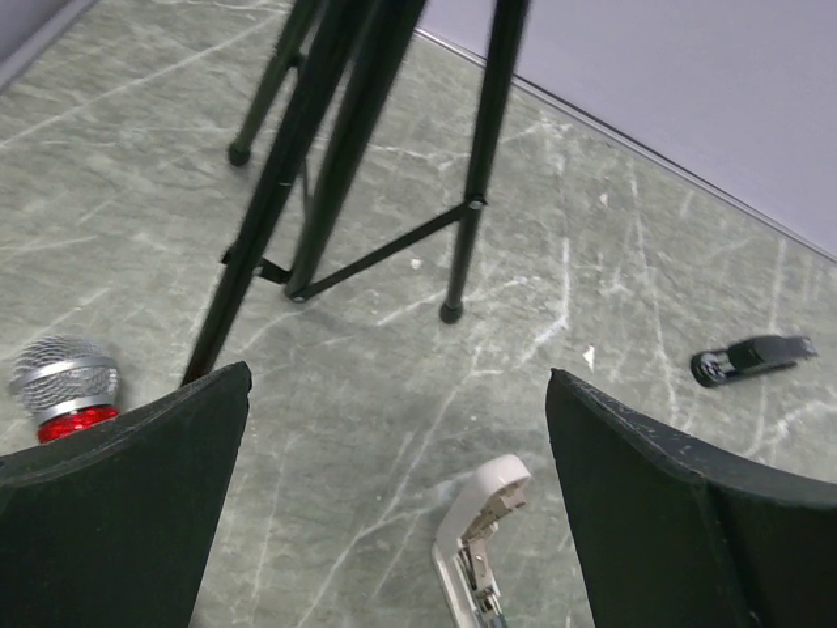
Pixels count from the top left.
Input: Left of the end effector or right of it, where's the black stapler?
Output: right
Input: Does the TCP fall short of the black stapler after 29 centimetres along its heading? Yes or no?
Output: no
